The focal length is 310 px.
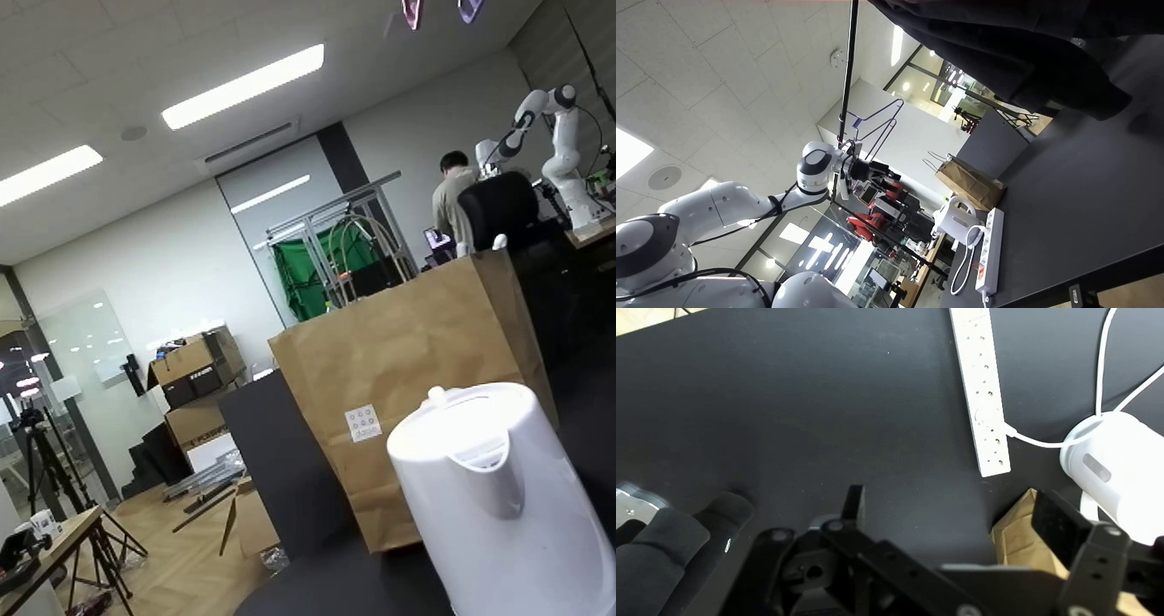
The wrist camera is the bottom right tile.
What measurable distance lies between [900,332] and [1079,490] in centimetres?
44.4

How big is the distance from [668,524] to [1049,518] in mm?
467

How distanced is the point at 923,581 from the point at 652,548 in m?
0.446

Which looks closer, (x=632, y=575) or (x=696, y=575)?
(x=632, y=575)

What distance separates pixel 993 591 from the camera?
0.285 feet

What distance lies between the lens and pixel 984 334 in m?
0.461

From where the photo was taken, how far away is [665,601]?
0.391m

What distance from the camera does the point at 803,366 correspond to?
20.47 inches

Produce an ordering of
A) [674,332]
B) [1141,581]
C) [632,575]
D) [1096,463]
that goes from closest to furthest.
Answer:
1. [1141,581]
2. [632,575]
3. [1096,463]
4. [674,332]

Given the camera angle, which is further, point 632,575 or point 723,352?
point 723,352

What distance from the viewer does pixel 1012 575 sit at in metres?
0.094

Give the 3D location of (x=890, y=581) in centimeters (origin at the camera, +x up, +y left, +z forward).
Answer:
(-3.1, 0.0, 8.1)

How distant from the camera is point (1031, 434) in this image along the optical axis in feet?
1.807

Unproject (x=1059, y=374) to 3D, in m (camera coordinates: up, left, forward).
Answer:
(0.143, -0.268, 0.502)

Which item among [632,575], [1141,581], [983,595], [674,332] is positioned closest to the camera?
[983,595]

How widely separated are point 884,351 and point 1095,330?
1.040 feet

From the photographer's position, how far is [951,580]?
0.296 ft

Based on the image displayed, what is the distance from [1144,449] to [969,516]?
1.029 ft

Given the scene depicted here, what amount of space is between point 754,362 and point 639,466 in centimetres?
34.3

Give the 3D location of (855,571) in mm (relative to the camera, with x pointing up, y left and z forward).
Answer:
(-33, 11, 96)

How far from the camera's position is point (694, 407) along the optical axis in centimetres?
56.4

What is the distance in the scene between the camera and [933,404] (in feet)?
1.771

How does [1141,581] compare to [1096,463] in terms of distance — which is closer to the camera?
[1141,581]
